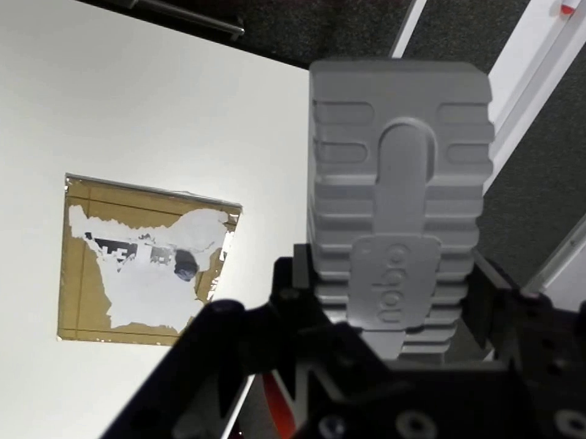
Question: At what distance from the camera does the ridged grey eraser at pixel (402, 201) appear (centimetres)? Round it.
Answer: It's 14 centimeters away.

Question: At what distance from the camera does the cardboard sheet at pixel (82, 287) appear (centimetres)? Round it.
Answer: Its depth is about 60 centimeters.

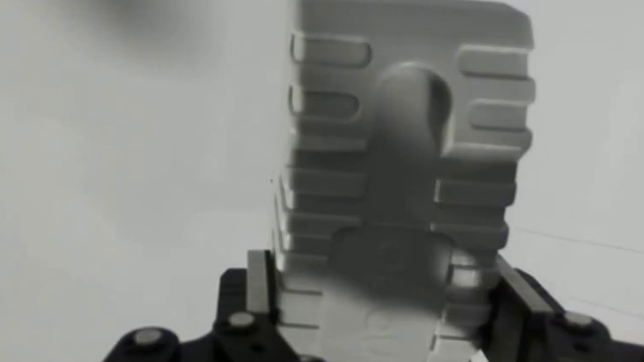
Question: At what distance from the camera does the spot at pixel (329, 56) appear (centimetres)? Round it.
Answer: It's 13 centimeters away.

Question: At what distance from the camera does the smooth hollow at pixel (408, 136) appear (centimetres)? Round it.
Answer: Its depth is about 14 centimeters.

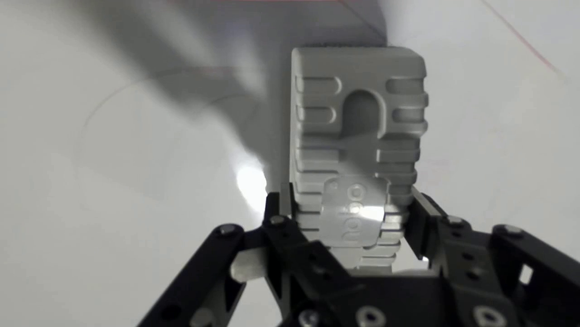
Question: At what distance from the camera does the spot at pixel (135, 249) appear (centimetres)? Round it.
Answer: It's 20 centimeters away.

Question: At what distance from the camera does the spot at pixel (532, 56) appear (centimetres)? Round it.
Answer: Its depth is about 18 centimeters.

